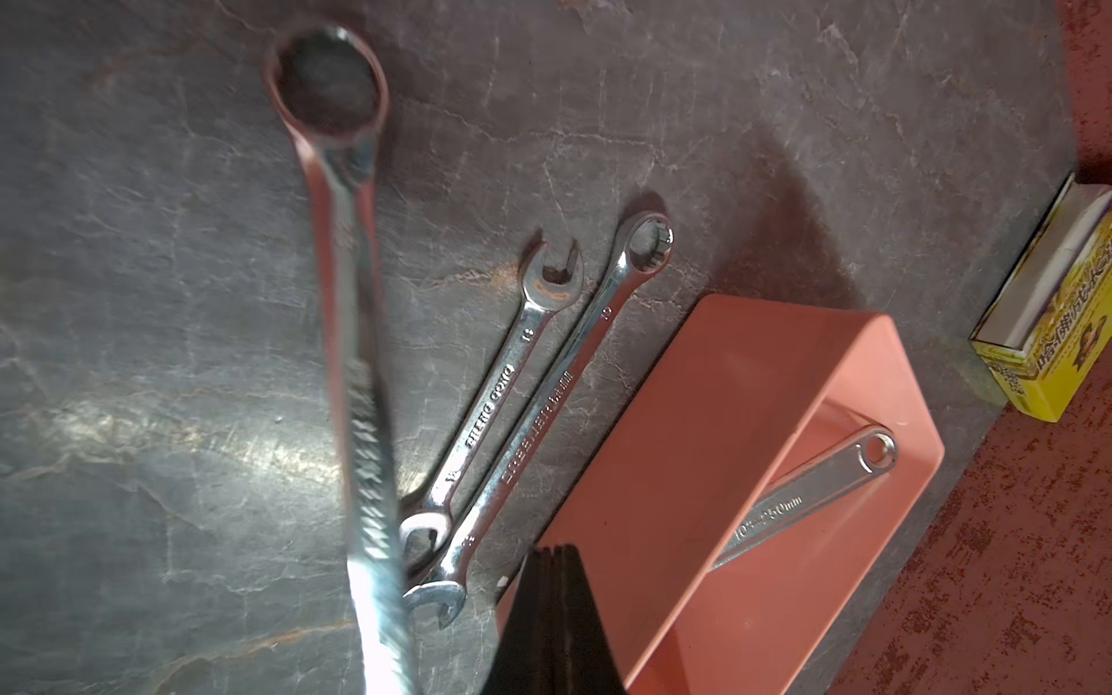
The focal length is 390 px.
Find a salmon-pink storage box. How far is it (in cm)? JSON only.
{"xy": [770, 377], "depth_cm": 16.4}
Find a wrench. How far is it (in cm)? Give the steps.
Location: (426, 508)
Edges: (423, 528), (551, 282)
Apparent span = √((551 − 423)² + (528 − 282)²) = 277 px
True span ≈ 12.3 cm
Distance from the camera = focal length × true span ÷ apparent span = 390 × 12.3 ÷ 277 = 17.3 cm
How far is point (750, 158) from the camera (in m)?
0.207
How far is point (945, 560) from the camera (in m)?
0.572
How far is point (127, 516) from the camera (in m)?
0.135
